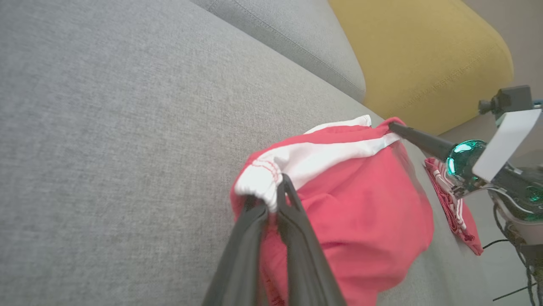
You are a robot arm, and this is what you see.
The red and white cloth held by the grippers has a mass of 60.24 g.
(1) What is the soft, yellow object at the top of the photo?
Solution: A cushion
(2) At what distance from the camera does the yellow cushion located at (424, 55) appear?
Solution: Roughly 60.9 centimeters.
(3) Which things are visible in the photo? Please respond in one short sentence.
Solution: A grey sofa, a yellow cushion, a red and white cloth, another folded red cloth, and robotic grippers are visible.
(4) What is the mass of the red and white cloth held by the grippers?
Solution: 60.24 g
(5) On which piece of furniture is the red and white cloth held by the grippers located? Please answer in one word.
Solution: Sofa
